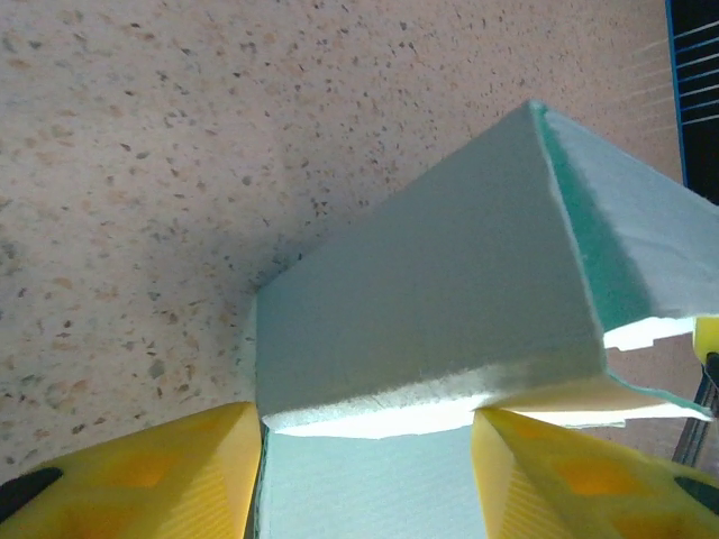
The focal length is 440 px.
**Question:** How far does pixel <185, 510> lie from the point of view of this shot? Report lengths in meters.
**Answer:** About 0.059 m.

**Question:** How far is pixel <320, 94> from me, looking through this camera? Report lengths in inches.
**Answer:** About 6.4 in.

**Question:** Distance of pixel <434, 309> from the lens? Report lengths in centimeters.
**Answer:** About 8.3 cm.

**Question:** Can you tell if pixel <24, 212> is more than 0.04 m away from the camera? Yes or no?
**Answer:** Yes.

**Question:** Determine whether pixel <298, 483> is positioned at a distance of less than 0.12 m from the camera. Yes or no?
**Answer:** No.

